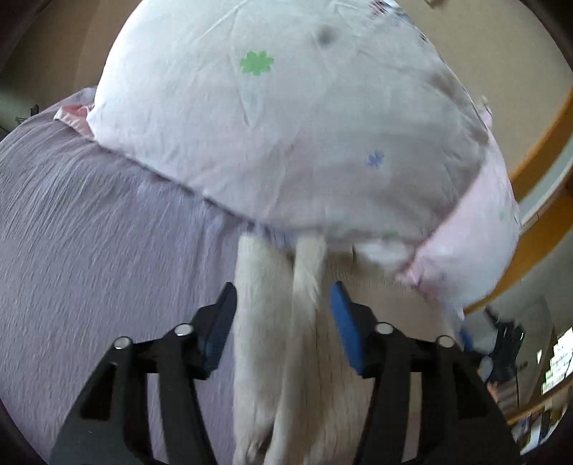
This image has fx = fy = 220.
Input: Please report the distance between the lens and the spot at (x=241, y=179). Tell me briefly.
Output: The spot at (x=241, y=179) is at a depth of 215 mm.
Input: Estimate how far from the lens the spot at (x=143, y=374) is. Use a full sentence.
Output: The distance from the camera to the spot at (x=143, y=374) is 60 mm.
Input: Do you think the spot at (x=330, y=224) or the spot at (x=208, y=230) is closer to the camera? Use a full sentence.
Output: Of the spot at (x=330, y=224) and the spot at (x=208, y=230), the lower depth value goes to the spot at (x=208, y=230).
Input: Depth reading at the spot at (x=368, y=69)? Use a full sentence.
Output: The estimated depth of the spot at (x=368, y=69) from the camera is 159 mm.
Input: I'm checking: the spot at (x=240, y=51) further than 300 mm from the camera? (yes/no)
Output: No
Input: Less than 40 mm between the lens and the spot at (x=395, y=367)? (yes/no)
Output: No
